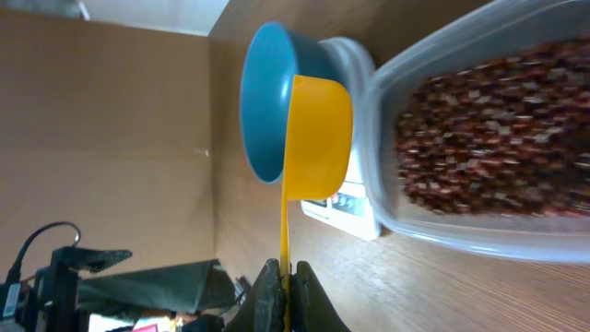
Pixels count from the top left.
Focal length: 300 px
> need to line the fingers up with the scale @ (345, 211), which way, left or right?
Right.
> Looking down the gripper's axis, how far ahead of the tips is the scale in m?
0.219 m ahead.
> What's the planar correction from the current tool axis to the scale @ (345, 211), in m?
Move 0.059 m right and 0.120 m down.
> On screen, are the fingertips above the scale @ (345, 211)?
No.
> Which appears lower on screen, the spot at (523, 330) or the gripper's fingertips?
In the frame, the spot at (523, 330) appears lower than the gripper's fingertips.
